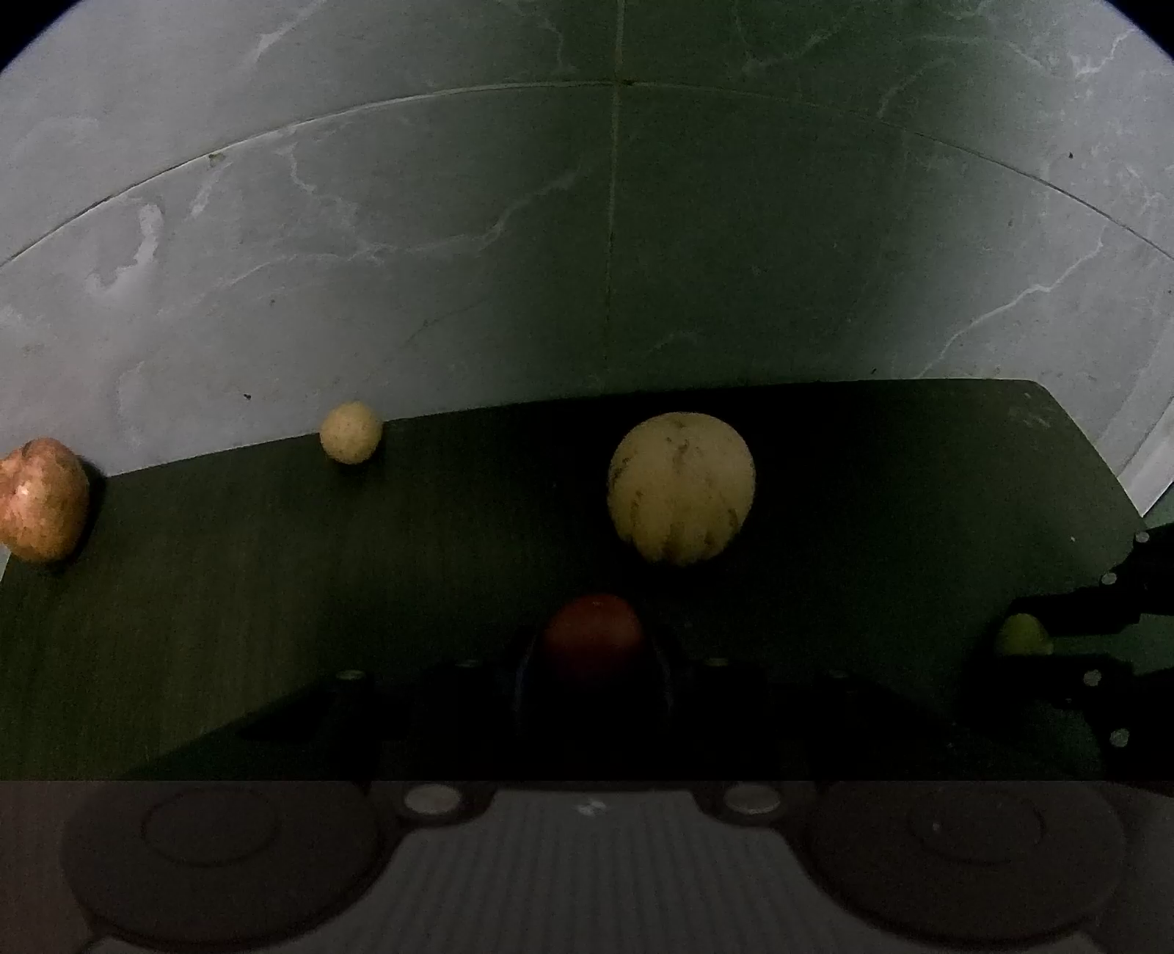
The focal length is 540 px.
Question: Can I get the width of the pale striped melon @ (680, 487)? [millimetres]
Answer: 49 mm or so.

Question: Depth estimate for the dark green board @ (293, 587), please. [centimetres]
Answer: Close to 18.5 cm.

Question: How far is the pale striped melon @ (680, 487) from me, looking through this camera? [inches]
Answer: Estimated at 6.5 in.

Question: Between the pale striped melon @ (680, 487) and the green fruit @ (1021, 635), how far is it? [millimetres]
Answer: Roughly 144 mm in a straight line.

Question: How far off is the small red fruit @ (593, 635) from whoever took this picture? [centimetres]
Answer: Its depth is about 14.2 cm.

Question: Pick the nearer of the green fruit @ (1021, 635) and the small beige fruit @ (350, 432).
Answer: The green fruit, it seems.

